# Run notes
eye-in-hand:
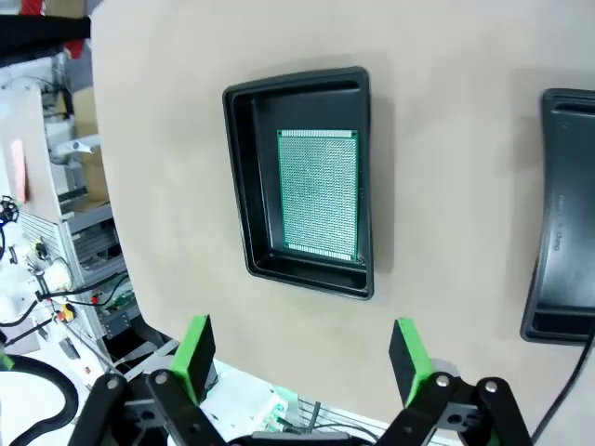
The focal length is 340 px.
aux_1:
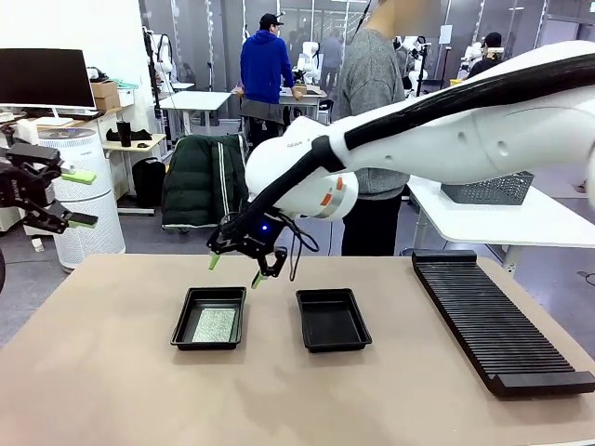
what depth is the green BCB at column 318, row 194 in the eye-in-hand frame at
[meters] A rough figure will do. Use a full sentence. The distance between the camera and the green BCB at column 318, row 194 in the eye-in-hand frame comes out to 0.30 meters.
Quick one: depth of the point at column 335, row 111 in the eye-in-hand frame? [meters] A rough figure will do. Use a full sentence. Along the camera's viewing axis, the point at column 335, row 111 in the eye-in-hand frame is 0.26 meters out.
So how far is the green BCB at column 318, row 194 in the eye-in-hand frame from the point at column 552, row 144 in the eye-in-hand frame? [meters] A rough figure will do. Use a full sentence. The real-world distance between the green BCB at column 318, row 194 in the eye-in-hand frame and the point at column 552, row 144 in the eye-in-hand frame is approximately 0.20 meters.
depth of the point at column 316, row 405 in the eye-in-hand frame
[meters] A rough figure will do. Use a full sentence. The point at column 316, row 405 in the eye-in-hand frame lies at roughly 0.55 meters from the camera.
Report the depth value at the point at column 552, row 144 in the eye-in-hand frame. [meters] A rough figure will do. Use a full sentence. Measured from the camera, the point at column 552, row 144 in the eye-in-hand frame is 0.17 meters away.
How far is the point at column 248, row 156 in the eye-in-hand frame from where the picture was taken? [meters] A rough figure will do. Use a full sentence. The point at column 248, row 156 in the eye-in-hand frame appears at a camera distance of 0.31 meters.
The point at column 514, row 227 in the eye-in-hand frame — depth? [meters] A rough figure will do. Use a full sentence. In camera coordinates, the point at column 514, row 227 in the eye-in-hand frame has a depth of 0.22 meters.
